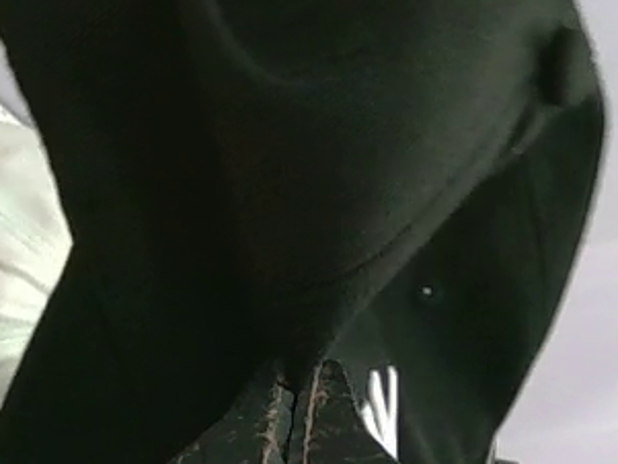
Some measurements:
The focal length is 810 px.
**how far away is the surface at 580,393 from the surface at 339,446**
94.3 cm.

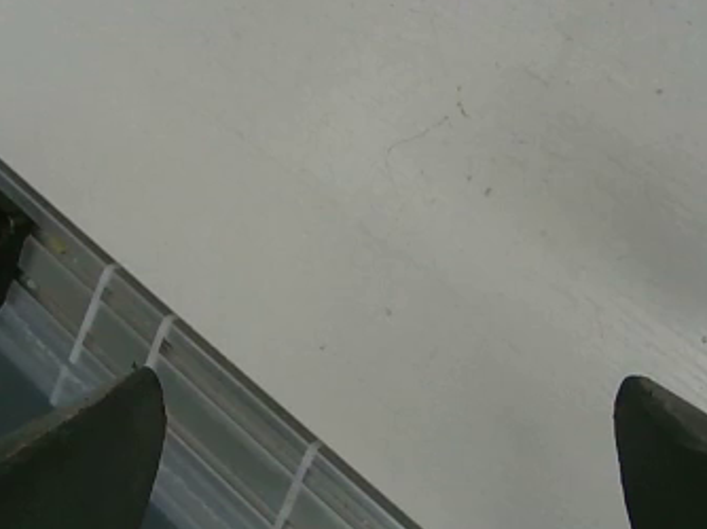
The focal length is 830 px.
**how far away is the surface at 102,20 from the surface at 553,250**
25.4 cm.

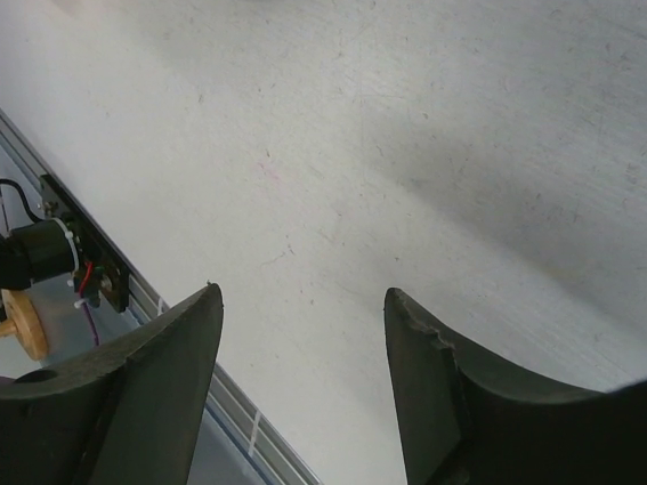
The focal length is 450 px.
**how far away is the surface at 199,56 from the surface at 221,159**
6.3 cm.

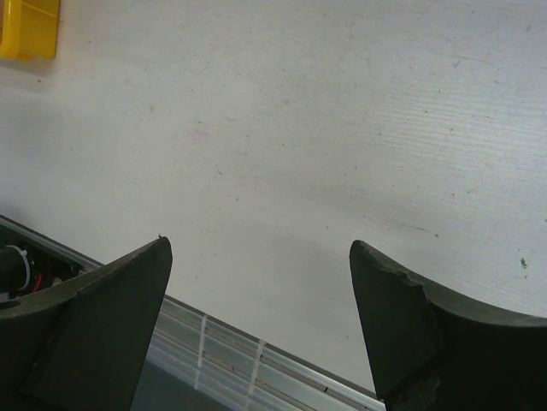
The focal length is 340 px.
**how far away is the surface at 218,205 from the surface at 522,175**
26.3 cm.

